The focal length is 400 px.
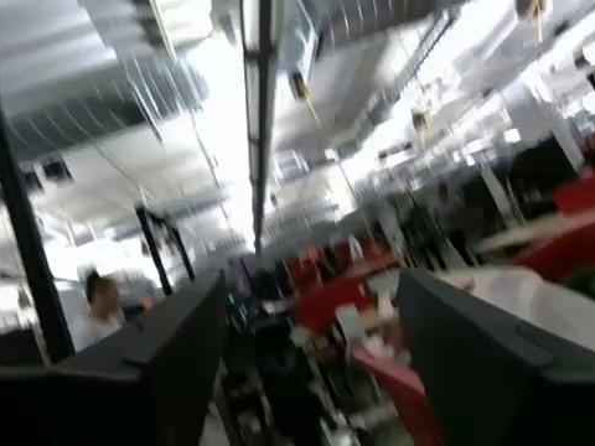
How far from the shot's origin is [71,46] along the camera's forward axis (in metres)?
2.434

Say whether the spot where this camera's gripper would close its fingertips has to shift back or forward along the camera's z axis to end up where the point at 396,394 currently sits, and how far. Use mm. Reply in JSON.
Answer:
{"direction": "forward", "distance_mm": 405}

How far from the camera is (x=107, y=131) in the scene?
128.53 inches

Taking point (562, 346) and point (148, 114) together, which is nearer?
point (562, 346)

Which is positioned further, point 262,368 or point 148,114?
point 148,114

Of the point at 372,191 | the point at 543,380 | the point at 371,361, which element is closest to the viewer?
the point at 543,380

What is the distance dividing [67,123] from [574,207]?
3.845 meters

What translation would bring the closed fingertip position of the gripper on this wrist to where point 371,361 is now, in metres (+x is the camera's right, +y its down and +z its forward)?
(0.099, 0.176, 0.460)

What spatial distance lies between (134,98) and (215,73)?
709 mm

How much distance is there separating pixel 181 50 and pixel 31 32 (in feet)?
3.362

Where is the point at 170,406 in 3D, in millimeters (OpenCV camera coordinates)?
(-19, 28, 59)

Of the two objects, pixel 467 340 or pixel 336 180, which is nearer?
pixel 467 340

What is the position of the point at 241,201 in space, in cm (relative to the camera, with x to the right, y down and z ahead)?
(-84.2, -32.2, 590.7)

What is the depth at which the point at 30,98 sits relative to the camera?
8.623 feet

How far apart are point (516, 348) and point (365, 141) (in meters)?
6.284

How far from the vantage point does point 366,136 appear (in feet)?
20.144

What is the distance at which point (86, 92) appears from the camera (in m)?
2.810

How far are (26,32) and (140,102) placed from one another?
3.196 feet

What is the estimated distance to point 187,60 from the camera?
3095mm

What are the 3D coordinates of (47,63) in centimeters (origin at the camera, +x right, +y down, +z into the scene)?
(-161.0, -102.7, 246.8)

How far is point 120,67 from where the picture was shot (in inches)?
109.42

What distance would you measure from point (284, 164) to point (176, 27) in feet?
10.963

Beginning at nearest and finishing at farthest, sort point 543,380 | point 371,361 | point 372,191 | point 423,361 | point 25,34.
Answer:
point 543,380 < point 423,361 < point 371,361 < point 25,34 < point 372,191

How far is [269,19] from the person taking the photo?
2.324 metres

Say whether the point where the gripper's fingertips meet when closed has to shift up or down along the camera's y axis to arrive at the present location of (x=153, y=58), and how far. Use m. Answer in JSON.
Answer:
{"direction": "up", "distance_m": 1.228}

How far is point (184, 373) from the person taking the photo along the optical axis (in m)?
0.064

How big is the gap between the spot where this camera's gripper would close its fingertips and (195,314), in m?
0.042
